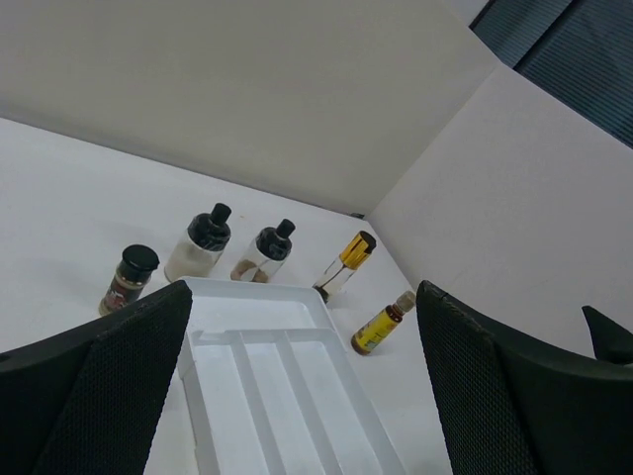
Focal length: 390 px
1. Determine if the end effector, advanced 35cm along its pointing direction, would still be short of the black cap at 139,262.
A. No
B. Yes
A
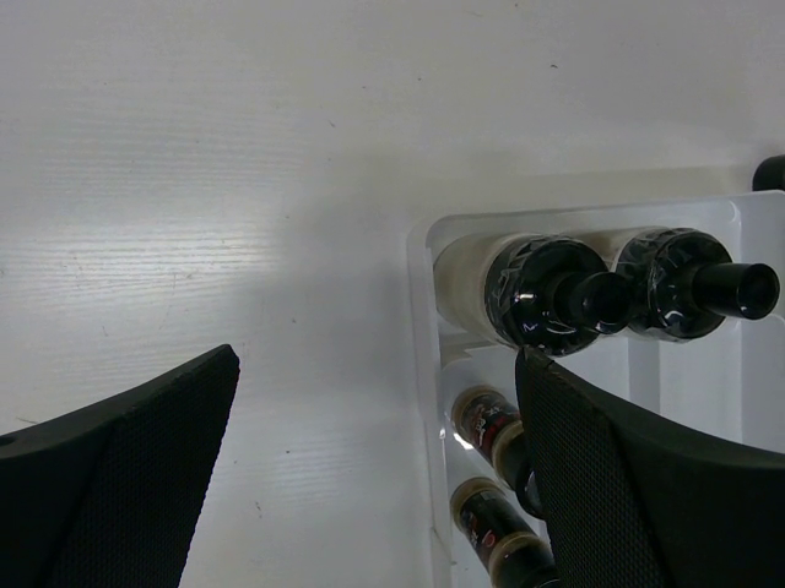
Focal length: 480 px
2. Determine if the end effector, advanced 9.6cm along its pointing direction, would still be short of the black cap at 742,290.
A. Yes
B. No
B
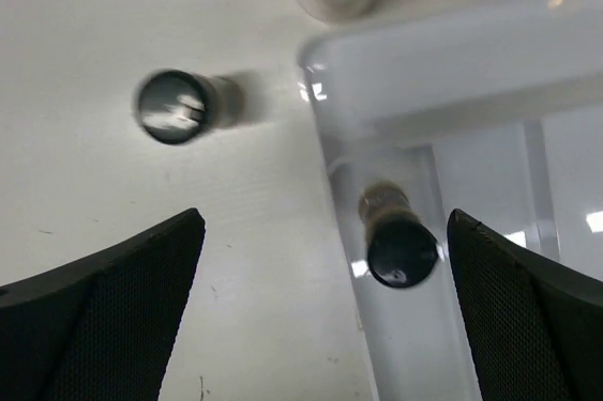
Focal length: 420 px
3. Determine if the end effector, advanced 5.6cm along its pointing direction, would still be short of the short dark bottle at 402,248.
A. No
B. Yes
A
